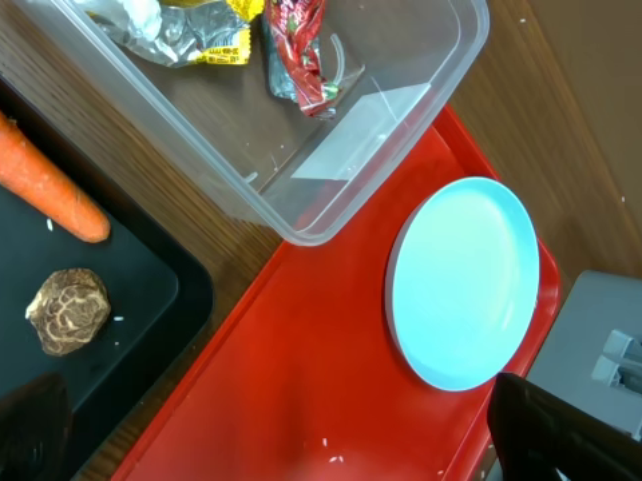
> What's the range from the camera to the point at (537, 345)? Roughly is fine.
46 cm.
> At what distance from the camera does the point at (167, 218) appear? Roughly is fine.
26 cm.
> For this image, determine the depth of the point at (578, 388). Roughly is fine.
44 cm.
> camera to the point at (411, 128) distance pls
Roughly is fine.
24 cm.
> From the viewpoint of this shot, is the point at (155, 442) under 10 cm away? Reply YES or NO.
NO.
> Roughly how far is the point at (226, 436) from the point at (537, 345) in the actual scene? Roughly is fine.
33 cm.
